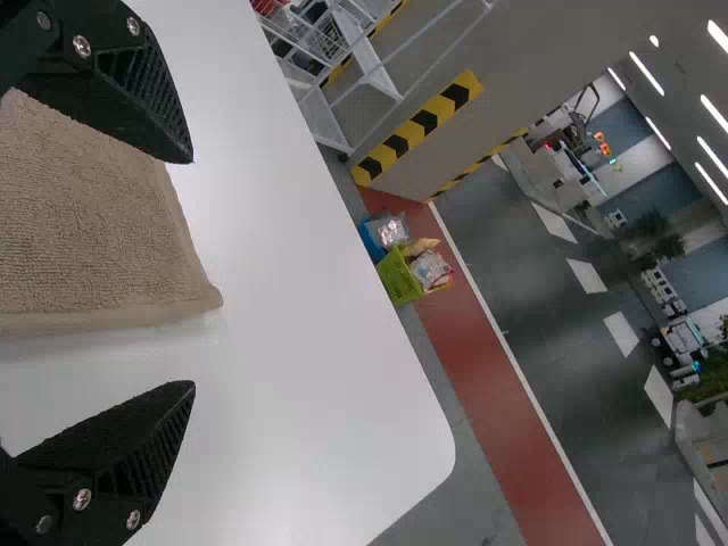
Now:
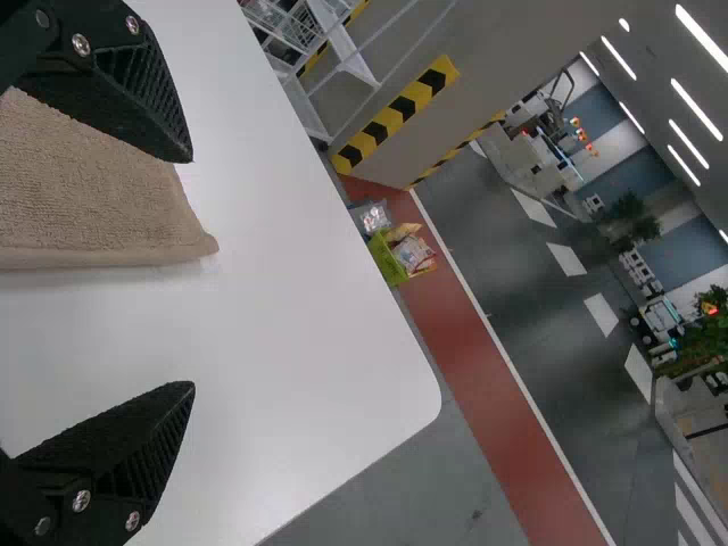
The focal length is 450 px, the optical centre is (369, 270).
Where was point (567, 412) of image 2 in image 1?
[582, 435]
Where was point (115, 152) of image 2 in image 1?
[118, 197]
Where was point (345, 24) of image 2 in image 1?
[369, 37]
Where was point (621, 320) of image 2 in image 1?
[642, 340]
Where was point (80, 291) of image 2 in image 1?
[67, 360]
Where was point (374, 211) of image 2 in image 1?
[392, 224]
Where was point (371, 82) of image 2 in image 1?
[394, 95]
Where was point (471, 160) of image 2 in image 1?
[492, 174]
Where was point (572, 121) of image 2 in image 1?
[596, 135]
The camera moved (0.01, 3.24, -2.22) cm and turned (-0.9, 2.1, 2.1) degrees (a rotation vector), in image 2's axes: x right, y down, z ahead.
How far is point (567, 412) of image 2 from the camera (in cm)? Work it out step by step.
Match in image 1: (582, 435)
Lens distortion: small
Corrected for the turn = (582, 435) rotated by (0.9, -2.1, -2.1) degrees = (567, 417)
Parallax in y = 417 - 412 = 5 px, too small to triangulate
Depth ≈ 317.4 cm
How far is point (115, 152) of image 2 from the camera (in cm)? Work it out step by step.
Match in image 1: (118, 197)
Lens distortion: small
Corrected for the turn = (118, 197) rotated by (0.9, -2.1, -2.1) degrees = (93, 198)
Parallax in y = 198 - 152 = 46 px
Pixels from centre = 198 - 270 = -72 px
Depth = (focal length × move down - pixels from centre × move ahead) / parallax = (450 × 3.24 - (-72) × (-2.22)) / 46 = (1458 - 159.84) / 46 = 1298.16 / 46 = 28.2 cm
